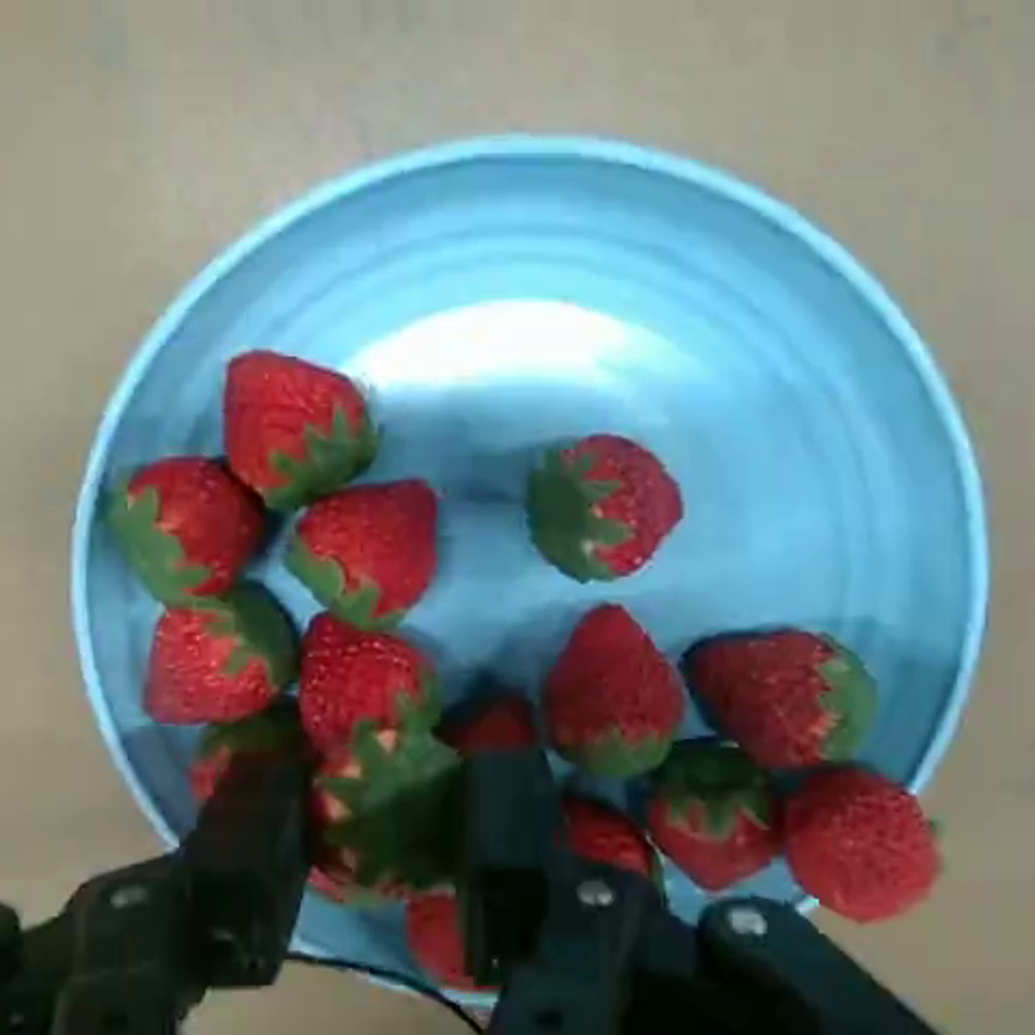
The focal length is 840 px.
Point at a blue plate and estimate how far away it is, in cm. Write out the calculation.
Pixel: (521, 292)
Opposite edges: (498, 138), (537, 686)
Size in pixels = sqrt((537 - 498)**2 + (686 - 138)**2) = 549 px
Real size ~ 12.4 cm
Distance = focal length * real size / size in pixels = 840 * 12.4 / 549 = 19.0 cm
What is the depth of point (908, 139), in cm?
18.2
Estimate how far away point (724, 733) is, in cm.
20.6
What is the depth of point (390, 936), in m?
0.21
